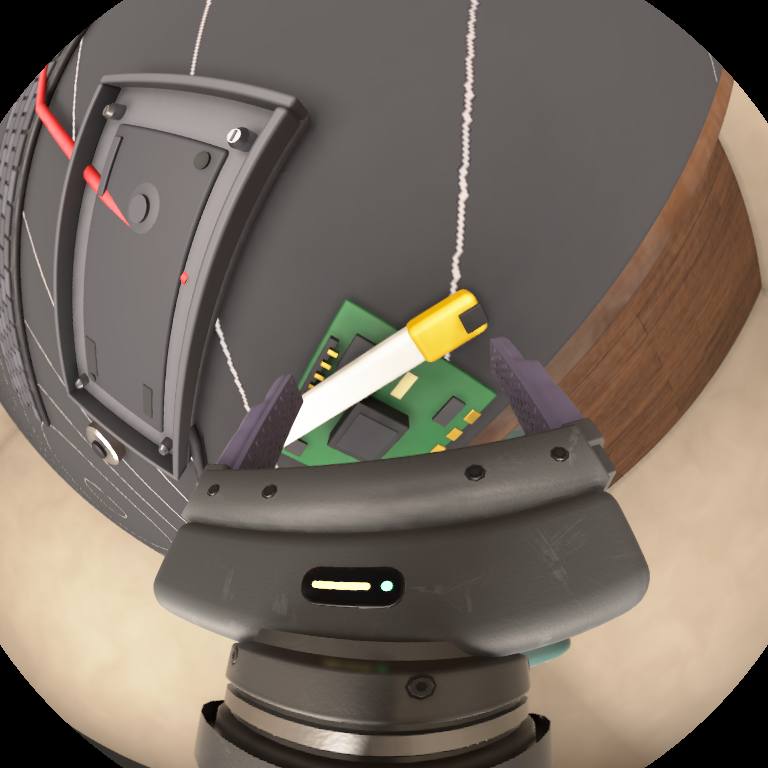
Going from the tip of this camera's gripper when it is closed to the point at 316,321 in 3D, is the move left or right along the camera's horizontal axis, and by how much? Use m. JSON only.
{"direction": "left", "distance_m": 0.055}

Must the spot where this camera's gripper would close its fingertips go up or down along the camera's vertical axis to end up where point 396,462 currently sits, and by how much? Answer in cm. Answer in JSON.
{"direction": "down", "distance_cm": 2.6}

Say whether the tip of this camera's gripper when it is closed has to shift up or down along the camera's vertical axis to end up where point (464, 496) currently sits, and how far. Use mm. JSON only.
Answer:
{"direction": "down", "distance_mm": 30}

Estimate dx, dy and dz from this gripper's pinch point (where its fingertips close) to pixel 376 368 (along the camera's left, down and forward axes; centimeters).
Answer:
(0.9, -0.4, 4.3)

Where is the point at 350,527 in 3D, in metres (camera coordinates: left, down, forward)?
(0.007, 0.029, 0.052)

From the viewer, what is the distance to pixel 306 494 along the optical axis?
2.42 inches

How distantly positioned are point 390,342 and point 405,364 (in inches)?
0.76

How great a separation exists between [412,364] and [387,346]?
2.3 centimetres

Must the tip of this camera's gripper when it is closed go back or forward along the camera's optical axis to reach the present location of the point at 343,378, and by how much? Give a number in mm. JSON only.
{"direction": "forward", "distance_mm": 46}

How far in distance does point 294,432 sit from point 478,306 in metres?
0.170

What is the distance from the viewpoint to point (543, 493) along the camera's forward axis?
0.047 m

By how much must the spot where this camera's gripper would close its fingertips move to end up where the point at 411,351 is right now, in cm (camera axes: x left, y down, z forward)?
(-1.5, -1.6, 3.9)

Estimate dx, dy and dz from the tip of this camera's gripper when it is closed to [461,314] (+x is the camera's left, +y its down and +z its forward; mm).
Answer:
(-47, -38, 21)

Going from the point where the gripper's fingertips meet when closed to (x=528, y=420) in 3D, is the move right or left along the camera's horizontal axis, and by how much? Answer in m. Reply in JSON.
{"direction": "right", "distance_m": 0.052}

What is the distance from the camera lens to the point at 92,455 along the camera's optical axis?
1.175ft

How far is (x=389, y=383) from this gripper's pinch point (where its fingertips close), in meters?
0.075

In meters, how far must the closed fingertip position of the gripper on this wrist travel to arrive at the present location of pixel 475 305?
0.074

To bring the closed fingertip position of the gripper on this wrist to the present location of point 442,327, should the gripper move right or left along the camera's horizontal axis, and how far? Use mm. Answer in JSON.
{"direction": "right", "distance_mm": 35}

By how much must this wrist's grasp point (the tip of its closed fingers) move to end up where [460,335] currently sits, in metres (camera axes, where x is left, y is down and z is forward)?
(-0.048, -0.026, 0.031)

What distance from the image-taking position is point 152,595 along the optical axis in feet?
3.194
